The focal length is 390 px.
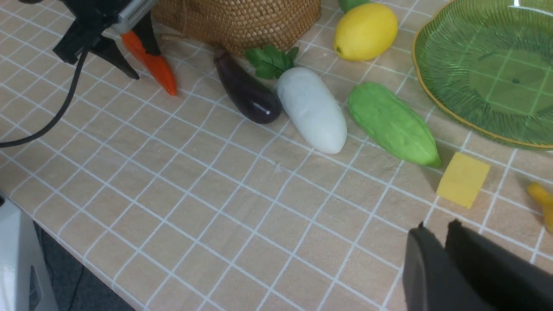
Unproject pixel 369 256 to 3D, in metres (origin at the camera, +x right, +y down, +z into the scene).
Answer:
(0.082, 0.092, 0.381)

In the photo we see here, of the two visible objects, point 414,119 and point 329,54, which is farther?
point 329,54

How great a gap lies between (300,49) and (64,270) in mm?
1135

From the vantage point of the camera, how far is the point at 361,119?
17.37 inches

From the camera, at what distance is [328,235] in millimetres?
397

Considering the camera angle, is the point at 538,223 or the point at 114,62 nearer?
the point at 538,223

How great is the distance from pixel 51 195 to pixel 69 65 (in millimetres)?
235

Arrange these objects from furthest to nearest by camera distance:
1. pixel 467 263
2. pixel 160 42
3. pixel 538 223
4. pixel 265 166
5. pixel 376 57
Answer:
pixel 160 42, pixel 376 57, pixel 265 166, pixel 538 223, pixel 467 263

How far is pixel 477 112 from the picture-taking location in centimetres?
45.6

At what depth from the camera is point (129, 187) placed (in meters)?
0.463

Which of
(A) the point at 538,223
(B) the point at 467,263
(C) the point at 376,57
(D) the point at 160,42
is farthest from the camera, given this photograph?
(D) the point at 160,42

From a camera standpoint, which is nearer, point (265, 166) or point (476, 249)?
point (476, 249)

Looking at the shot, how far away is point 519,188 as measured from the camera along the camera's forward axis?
15.74 inches

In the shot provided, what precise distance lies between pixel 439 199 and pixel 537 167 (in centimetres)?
10.9

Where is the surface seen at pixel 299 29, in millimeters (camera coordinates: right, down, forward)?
(21, -187, 550)

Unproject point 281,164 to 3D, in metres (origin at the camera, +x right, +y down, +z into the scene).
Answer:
(-0.004, 0.003, 0.452)

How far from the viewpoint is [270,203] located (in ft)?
1.399

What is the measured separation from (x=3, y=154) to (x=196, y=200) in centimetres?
28.8

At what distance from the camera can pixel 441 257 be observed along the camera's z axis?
0.092m

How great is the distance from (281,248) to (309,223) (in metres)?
0.039

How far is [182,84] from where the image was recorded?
546 millimetres

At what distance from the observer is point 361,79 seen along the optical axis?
1.669 feet

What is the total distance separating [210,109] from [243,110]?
2.42 inches
